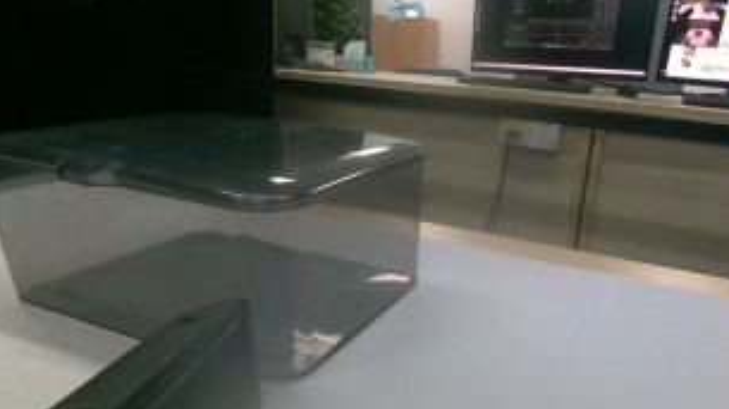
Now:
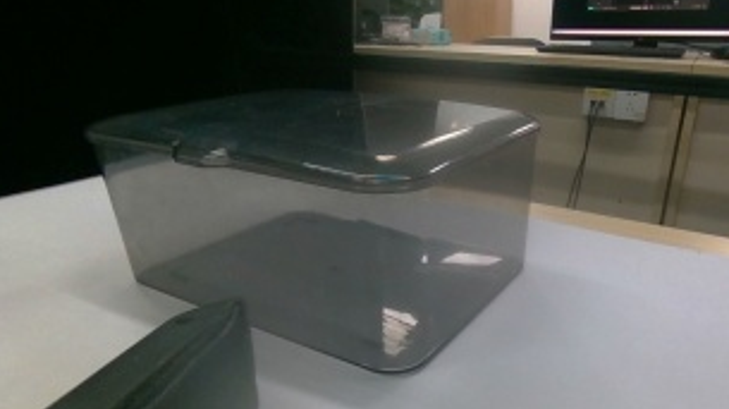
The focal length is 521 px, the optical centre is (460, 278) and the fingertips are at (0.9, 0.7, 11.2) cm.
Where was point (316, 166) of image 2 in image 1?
[200, 185]
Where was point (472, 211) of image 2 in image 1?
[359, 229]
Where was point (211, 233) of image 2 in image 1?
[100, 250]
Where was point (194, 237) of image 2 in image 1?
[83, 255]
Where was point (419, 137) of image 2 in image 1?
[305, 160]
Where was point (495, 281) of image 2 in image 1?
[386, 294]
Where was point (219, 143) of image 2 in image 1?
[106, 163]
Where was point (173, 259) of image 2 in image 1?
[61, 277]
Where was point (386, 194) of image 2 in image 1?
[267, 213]
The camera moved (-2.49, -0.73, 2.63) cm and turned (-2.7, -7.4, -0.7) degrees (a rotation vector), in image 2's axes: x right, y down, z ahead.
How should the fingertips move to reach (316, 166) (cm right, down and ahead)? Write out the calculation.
Match in image 1: (200, 185)
Lens distortion: small
With the camera's turn undone = (200, 185) rotated by (2.7, 7.4, 0.7) degrees = (279, 162)
Shift in x = 279 - 316 = -37 px
Pixels from centre = 279 - 460 = -181 px
Depth = (focal length · move right - pixels from centre · move ahead) / shift = (521 · (-2.49) - (-181) · 2.63) / (-37) = (-1297.29 - (-476.03)) / (-37) = -821.26 / (-37) = 22.2 cm
Right of the camera = (x - centre x) · depth / focal length = (316 - 460) · 22.2 / 521 = -6.1 cm
Down from the camera = (y - centre y) · depth / focal length = (166 - 278) · 22.2 / 521 = -4.8 cm
Offset = (right, down, depth) - fingertips = (-6.1, -4.8, 22.2) - (0.9, 0.7, 11.2) = (-7.0, -5.5, 11.0) cm
Is that point where the fingertips would close? no
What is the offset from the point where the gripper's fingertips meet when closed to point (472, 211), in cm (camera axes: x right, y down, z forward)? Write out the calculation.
Match in image 1: (359, 229)
Lens distortion: small
With the camera's turn undone = (359, 229) rotated by (2.7, 7.4, 0.7) degrees = (428, 204)
Shift in x = 428 - 472 = -44 px
Pixels from centre = 428 - 460 = -32 px
Depth = (focal length · move right - pixels from centre · move ahead) / shift = (521 · (-2.49) - (-32) · 2.63) / (-44) = (-1297.29 - (-84.16)) / (-44) = -1213.13 / (-44) = 27.6 cm
Right of the camera = (x - centre x) · depth / focal length = (472 - 460) · 27.6 / 521 = 0.6 cm
Down from the camera = (y - centre y) · depth / focal length = (211 - 278) · 27.6 / 521 = -3.5 cm
Offset = (right, down, depth) - fingertips = (0.6, -3.5, 27.6) - (0.9, 0.7, 11.2) = (-0.3, -4.2, 16.4) cm
Is that point where the fingertips would close? no
